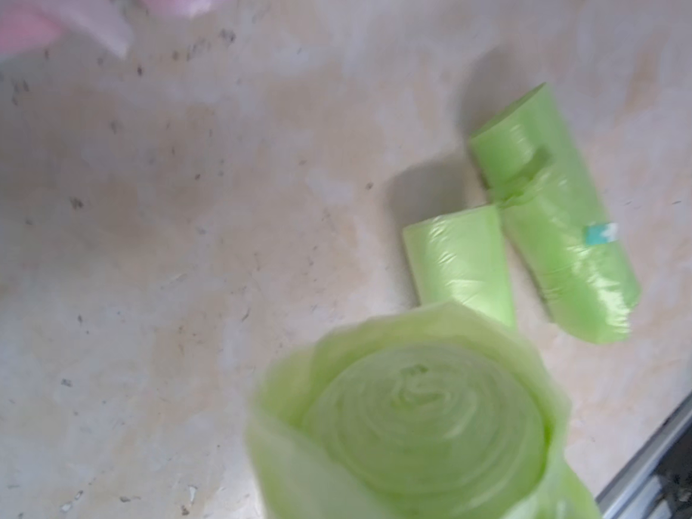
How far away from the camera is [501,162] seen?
21.1 centimetres

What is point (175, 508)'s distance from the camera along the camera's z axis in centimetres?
19.6

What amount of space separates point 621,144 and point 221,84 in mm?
258

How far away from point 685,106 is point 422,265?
0.266 m

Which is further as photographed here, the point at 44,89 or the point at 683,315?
the point at 683,315

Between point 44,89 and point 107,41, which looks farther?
point 44,89

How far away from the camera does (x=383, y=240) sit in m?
0.223

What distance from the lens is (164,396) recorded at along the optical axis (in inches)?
7.72

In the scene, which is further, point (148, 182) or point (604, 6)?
point (604, 6)

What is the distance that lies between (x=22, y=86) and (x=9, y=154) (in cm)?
2.4

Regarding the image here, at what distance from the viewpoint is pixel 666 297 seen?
28.8 centimetres

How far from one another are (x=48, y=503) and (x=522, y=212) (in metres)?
0.254

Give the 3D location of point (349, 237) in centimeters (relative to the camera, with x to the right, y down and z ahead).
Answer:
(0.4, -0.9, 21.8)

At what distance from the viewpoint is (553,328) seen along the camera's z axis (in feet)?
0.844

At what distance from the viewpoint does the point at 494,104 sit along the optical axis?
24.0 cm

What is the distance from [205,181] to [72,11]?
2.63 inches

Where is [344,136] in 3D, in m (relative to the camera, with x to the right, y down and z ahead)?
(0.002, -0.056, 0.216)

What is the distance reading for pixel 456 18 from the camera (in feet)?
0.762

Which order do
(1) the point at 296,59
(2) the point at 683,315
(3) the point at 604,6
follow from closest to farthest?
(1) the point at 296,59, (3) the point at 604,6, (2) the point at 683,315

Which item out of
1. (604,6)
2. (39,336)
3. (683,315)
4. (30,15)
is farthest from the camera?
(683,315)

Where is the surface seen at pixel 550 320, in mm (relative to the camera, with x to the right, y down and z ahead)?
(143, 40, 256)

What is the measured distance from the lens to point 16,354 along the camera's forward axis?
183mm

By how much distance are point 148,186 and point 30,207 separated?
4.1 centimetres
